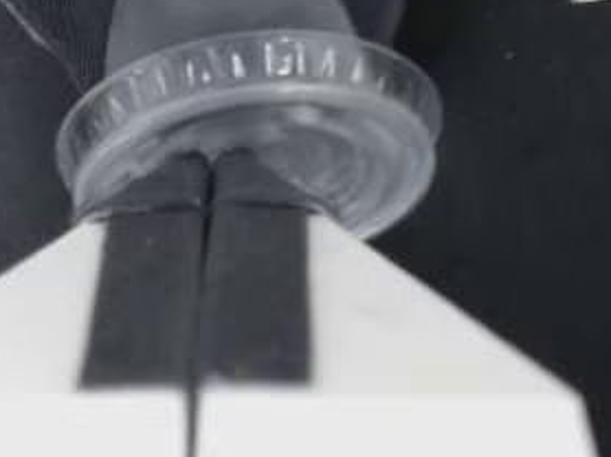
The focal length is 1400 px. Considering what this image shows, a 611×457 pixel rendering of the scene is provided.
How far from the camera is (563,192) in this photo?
0.180 metres

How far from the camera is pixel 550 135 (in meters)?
0.182

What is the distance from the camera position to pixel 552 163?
0.181 m

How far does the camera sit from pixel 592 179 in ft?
0.591

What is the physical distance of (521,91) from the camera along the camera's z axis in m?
0.183

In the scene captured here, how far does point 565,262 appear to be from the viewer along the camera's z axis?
7.05 inches

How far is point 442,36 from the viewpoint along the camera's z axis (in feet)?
0.607

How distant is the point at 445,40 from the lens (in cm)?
18.5

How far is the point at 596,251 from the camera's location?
179 millimetres
